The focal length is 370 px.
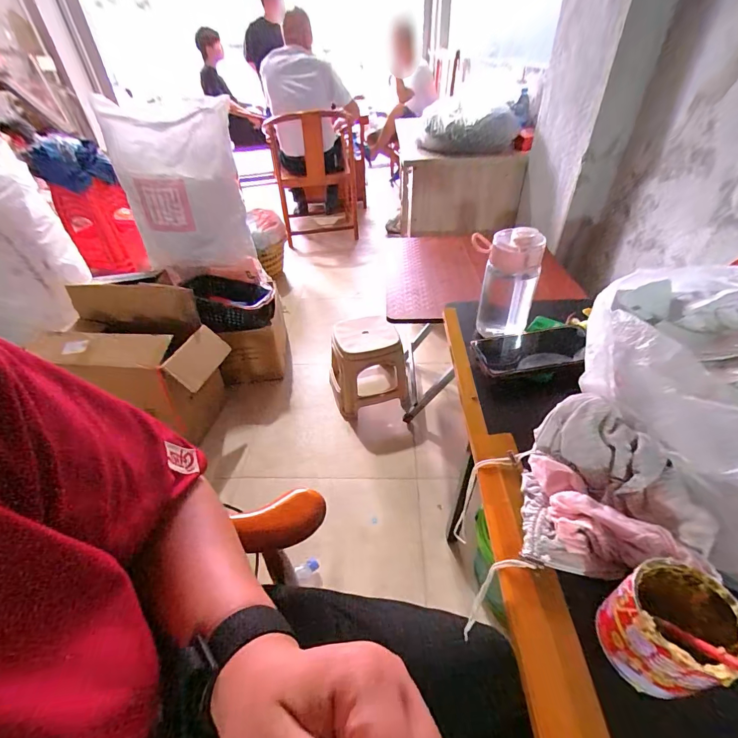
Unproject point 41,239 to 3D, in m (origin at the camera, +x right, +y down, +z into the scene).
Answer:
(-1.383, -0.549, 1.573)

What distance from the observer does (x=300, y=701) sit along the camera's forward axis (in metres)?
0.154

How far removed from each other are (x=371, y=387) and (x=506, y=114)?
1389 mm

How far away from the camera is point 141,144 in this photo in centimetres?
128.5

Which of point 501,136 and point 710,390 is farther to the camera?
point 501,136

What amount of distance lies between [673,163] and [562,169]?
0.396 meters

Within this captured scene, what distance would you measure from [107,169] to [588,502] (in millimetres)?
2631

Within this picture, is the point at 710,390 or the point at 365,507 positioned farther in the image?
the point at 365,507

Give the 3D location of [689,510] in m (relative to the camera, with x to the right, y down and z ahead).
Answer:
(0.255, 0.113, 0.295)

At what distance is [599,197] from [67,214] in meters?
2.647

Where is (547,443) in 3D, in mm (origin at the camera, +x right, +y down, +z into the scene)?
(182, 76, 380)

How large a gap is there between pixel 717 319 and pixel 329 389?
4.242 ft

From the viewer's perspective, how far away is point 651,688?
246 millimetres

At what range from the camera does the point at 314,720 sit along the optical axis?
151 millimetres

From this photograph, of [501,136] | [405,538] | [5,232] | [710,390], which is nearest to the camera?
[710,390]

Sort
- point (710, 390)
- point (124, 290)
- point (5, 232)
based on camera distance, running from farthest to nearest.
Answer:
point (5, 232), point (124, 290), point (710, 390)

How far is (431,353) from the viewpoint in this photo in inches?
64.49

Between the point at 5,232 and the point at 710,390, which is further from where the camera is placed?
the point at 5,232

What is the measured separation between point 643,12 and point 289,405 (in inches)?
59.64

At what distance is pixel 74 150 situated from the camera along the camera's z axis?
6.316ft

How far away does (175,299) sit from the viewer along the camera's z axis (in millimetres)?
1334

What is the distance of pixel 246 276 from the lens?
1639mm

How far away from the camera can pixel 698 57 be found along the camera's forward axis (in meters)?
0.803
